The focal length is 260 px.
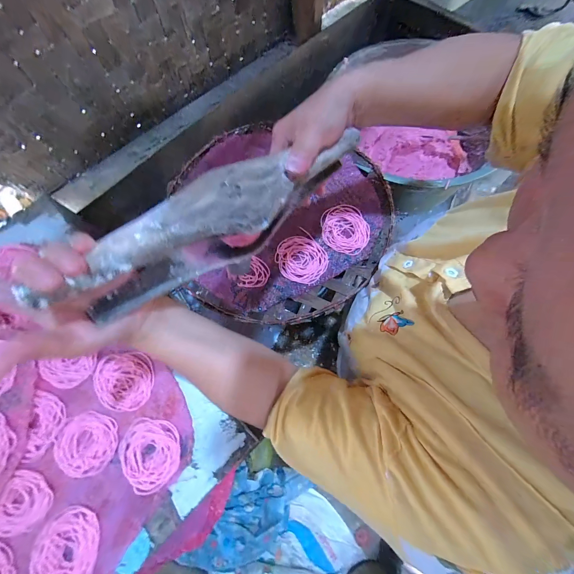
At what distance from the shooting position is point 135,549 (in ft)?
0.96

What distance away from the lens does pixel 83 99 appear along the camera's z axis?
535 millimetres

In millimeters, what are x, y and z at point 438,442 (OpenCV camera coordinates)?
(103, 105, 175)

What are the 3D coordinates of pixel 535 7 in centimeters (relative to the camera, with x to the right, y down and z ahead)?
(66.7, -75.0, 70.1)

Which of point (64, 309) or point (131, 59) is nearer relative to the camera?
point (64, 309)

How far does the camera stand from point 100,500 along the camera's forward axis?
0.30 meters

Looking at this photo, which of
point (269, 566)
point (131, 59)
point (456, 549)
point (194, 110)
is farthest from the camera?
point (269, 566)

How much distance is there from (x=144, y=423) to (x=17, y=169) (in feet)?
1.97

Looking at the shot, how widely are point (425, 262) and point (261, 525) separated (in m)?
1.19

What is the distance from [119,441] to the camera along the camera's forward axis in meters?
0.32

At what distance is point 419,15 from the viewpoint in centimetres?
63.8

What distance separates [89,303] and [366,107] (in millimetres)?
328

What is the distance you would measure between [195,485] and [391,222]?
18.10 inches

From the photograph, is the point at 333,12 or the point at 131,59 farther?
the point at 333,12

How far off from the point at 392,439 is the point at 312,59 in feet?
2.85

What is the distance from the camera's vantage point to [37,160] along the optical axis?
0.56m

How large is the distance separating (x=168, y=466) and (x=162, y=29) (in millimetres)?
786

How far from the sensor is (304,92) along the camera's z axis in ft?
2.48

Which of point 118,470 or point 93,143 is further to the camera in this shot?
point 93,143

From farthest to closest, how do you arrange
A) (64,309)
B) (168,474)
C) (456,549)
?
(168,474), (64,309), (456,549)

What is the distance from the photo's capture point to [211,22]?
1.968 feet

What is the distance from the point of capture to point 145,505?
0.988 feet

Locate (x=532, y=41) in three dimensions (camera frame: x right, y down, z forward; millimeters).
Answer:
(227, -226, 241)
